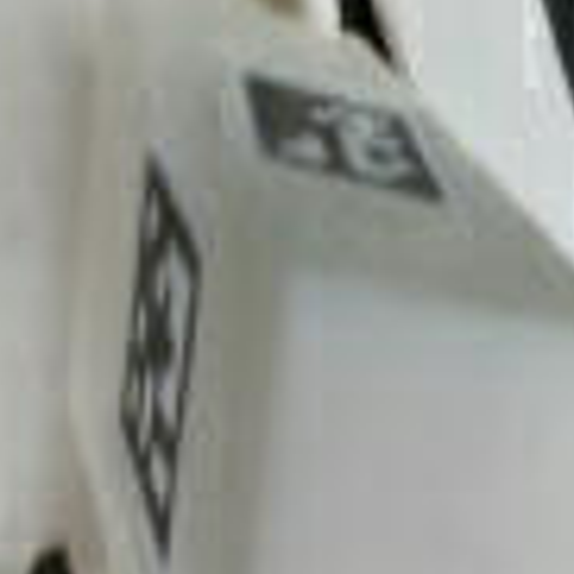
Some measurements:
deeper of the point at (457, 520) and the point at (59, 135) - the point at (59, 135)
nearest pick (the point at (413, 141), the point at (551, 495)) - the point at (551, 495)
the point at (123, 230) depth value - 13 centimeters
